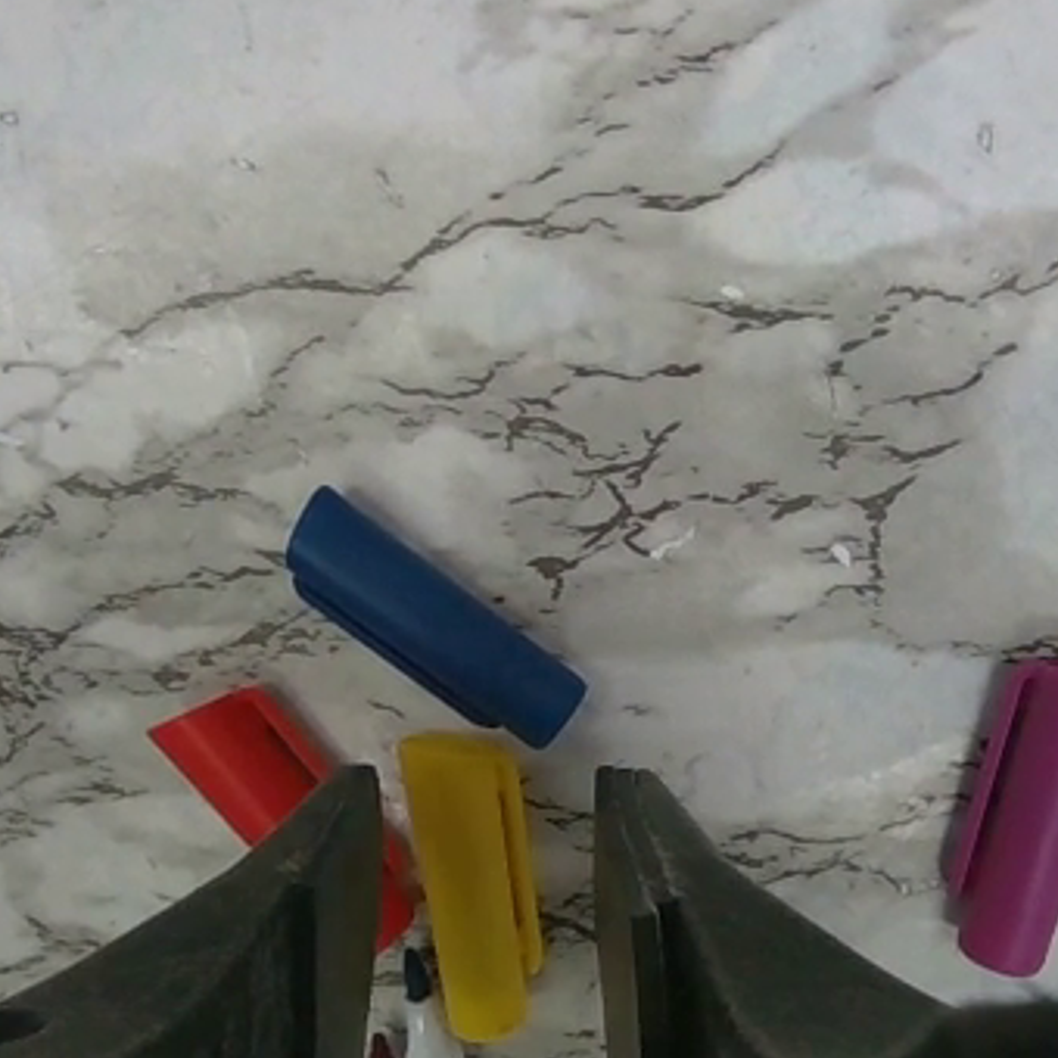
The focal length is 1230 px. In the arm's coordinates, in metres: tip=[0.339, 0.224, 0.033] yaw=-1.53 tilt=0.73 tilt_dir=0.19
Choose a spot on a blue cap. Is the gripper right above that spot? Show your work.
Blue cap: at (356, 571)
Spot straight below the gripper: (498, 772)
Error right in the picture ~ -0.016 m
Error up in the picture ~ 0.027 m
Picture right, in the arm's axes = (cos(yaw), sin(yaw)) = (cos(-1.53), sin(-1.53)) = (0.041, -0.999)
Picture up, in the arm's axes = (-sin(yaw), cos(yaw)) = (0.999, 0.041)
Move = error right * picture right + error up * picture up = -0.016 * (0.041, -0.999) + 0.027 * (0.999, 0.041) = (0.026, 0.017) m
New position = tip + move = (0.339, 0.224) + (0.026, 0.017) = (0.365, 0.241) m
Distance to move = sqrt(0.026**2 + 0.017**2) = 0.031 m
Lined up (within 0.02 m)? 0.031 >= 0.02, so no
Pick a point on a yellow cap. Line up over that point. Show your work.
Yellow cap: at (465, 798)
Spot straight below the gripper: (498, 772)
Error right in the picture ~ -0.004 m
Error up in the picture ~ -0.003 m
Picture right, in the arm's axes = (cos(yaw), sin(yaw)) = (cos(-1.53), sin(-1.53)) = (0.041, -0.999)
Picture up, in the arm's axes = (-sin(yaw), cos(yaw)) = (0.999, 0.041)
Move = error right * picture right + error up * picture up = -0.004 * (0.041, -0.999) + (-0.003) * (0.999, 0.041) = (-0.003, 0.004) m
New position = tip + move = (0.339, 0.224) + (-0.003, 0.004) = (0.336, 0.228) m
Distance to move = sqrt((-0.003)**2 + 0.004**2) = 0.005 m
Lined up to begin with (within 0.02 m)? 0.005 < 0.02, so yes
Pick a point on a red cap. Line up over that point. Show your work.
Red cap: at (238, 745)
Spot straight below the gripper: (498, 772)
Error right in the picture ~ -0.033 m
Error up in the picture ~ 0.003 m
Picture right, in the arm's axes = (cos(yaw), sin(yaw)) = (cos(-1.53), sin(-1.53)) = (0.041, -0.999)
Picture up, in the arm's axes = (-sin(yaw), cos(yaw)) = (0.999, 0.041)
Move = error right * picture right + error up * picture up = -0.033 * (0.041, -0.999) + 0.003 * (0.999, 0.041) = (0.002, 0.033) m
New position = tip + move = (0.339, 0.224) + (0.002, 0.033) = (0.341, 0.257) m
Distance to move = sqrt(0.002**2 + 0.033**2) = 0.033 m
Lined up to begin with (within 0.02 m)? 0.033 >= 0.02, so no
